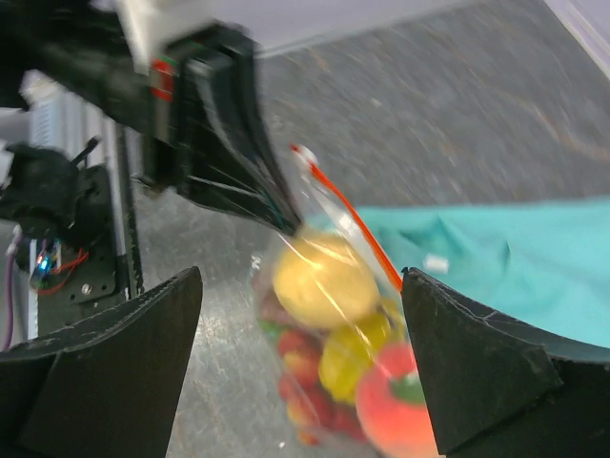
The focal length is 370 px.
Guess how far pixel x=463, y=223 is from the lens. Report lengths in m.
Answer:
About 0.463 m.
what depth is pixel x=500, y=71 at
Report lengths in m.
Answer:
It's roughly 0.559 m from the lens.
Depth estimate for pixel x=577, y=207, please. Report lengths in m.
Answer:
Estimated at 0.460 m.
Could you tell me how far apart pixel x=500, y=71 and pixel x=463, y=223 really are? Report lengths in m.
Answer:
0.271 m or so.
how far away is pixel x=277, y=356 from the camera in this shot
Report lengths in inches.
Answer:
16.4 in.
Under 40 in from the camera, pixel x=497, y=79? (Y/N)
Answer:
Y
